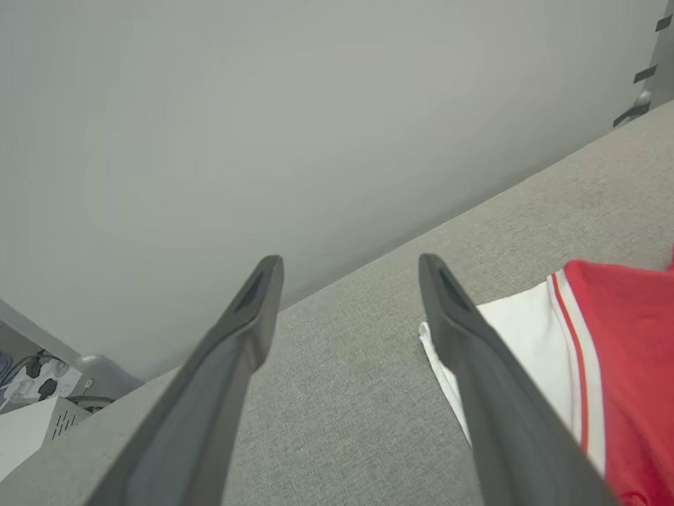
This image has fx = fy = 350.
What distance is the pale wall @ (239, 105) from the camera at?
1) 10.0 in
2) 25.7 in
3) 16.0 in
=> 3) 16.0 in
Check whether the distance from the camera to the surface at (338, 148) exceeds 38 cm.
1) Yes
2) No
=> 1) Yes
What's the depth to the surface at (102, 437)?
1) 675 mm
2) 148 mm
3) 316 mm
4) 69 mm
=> 3) 316 mm
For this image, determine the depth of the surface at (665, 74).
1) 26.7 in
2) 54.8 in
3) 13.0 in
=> 1) 26.7 in
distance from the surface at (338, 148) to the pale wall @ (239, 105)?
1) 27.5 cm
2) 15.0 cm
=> 2) 15.0 cm
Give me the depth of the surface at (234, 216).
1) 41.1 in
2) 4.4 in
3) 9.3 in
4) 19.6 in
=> 4) 19.6 in
